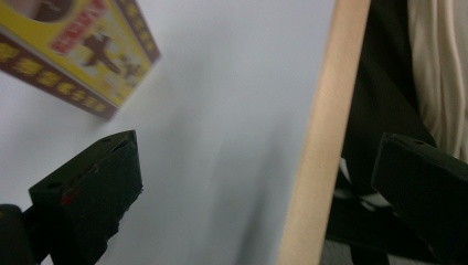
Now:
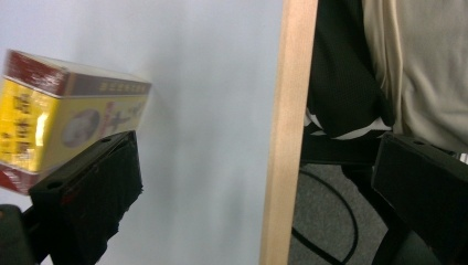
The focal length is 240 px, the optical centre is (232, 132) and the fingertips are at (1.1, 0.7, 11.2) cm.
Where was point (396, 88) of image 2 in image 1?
[454, 137]
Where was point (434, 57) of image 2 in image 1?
out of view
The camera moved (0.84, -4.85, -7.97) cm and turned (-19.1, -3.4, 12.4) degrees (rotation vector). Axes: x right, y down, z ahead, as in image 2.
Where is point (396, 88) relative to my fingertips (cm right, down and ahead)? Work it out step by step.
Match in image 1: (454, 137)
Lens distortion: small
With the camera's turn undone = (454, 137) rotated by (19.1, 3.4, -12.4) degrees = (490, -6)
Shift in x = 490 - 396 = 94 px
Pixels from centre = 490 - 232 = 258 px
Depth = (focal length × move right - pixels from centre × move ahead) / shift = (240 × 0.84 - 258 × (-7.97)) / 94 = (201.6 - (-2056.26)) / 94 = 2257.86 / 94 = 24.0 cm
Right of the camera ≈ 16.6 cm
Down from the camera ≈ -4.4 cm
From the fingertips = (right, down, depth) - fingertips = (16.6, -4.4, 24.0) - (1.1, 0.7, 11.2) = (15.5, -5.1, 12.8) cm
Would the fingertips close on that exact spot? no
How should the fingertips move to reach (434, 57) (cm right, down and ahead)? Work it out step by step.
Match in image 1: out of view, so can't triangulate
Depth by eye ≈ 21.1 cm
Right of the camera = (x - centre x) × depth / focal length = (434 - 232) × 21.1 / 240 = 17.8 cm
Down from the camera = (y - centre y) × depth / focal length = (57 - 132) × 21.1 / 240 = -6.6 cm
From the fingertips = (right, down, depth) - fingertips = (17.8, -6.6, 21.1) - (1.1, 0.7, 11.2) = (16.7, -7.3, 9.9) cm
Would the fingertips close on that exact spot? no
